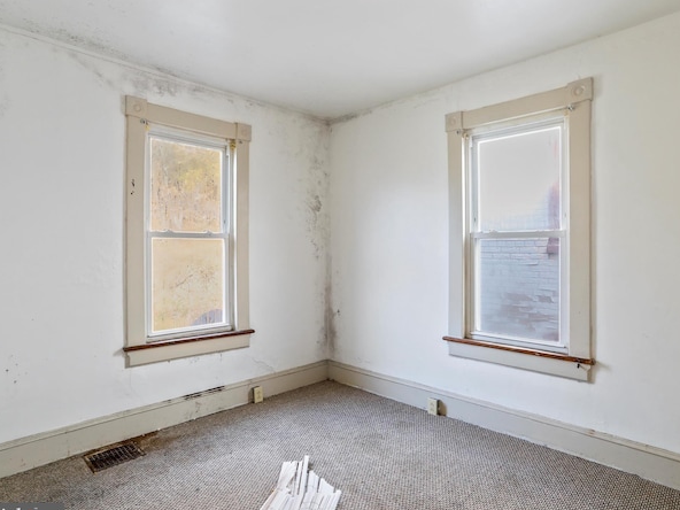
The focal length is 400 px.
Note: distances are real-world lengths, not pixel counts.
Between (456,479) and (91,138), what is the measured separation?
3.04m

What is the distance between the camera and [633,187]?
230cm

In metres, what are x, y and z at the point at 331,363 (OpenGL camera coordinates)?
(-0.09, -1.09, -4.02)

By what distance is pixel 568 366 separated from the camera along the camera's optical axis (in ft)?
8.21

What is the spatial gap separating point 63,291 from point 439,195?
2.68 meters

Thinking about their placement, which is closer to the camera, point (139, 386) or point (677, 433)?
point (677, 433)

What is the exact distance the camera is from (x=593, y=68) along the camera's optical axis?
244 centimetres

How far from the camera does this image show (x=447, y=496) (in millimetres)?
2081

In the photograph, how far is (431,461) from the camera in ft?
8.01

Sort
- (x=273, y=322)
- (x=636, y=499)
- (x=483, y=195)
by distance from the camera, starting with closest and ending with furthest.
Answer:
(x=636, y=499) < (x=483, y=195) < (x=273, y=322)

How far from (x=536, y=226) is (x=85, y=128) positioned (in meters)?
3.03

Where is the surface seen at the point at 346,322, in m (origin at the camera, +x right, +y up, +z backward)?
(0.06, -0.65, -3.91)

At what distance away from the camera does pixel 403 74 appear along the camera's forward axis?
116 inches

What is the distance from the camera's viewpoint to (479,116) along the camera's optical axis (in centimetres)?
292

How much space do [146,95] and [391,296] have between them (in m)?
2.45

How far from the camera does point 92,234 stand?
262cm

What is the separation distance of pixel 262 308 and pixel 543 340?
222 centimetres

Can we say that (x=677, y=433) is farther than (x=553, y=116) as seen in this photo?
No

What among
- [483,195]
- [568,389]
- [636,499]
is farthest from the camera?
[483,195]

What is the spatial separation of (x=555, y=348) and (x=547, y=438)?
0.58m

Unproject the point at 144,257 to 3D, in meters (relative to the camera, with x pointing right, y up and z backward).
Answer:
(-1.38, -0.02, -2.84)

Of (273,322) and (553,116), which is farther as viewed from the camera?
(273,322)

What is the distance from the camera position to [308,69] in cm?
288
